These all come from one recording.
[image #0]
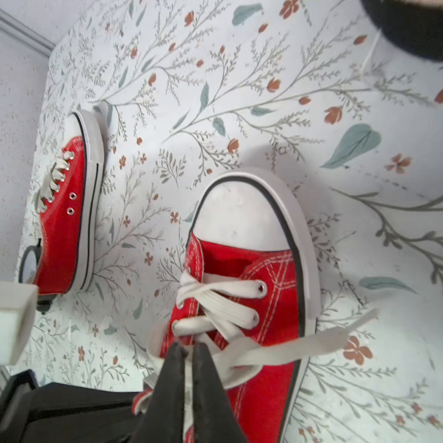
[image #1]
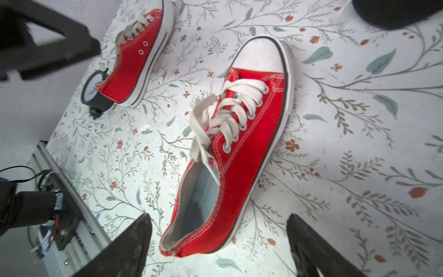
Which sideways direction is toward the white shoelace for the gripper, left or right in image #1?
Left
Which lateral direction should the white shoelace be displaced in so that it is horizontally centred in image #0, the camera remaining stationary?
Right
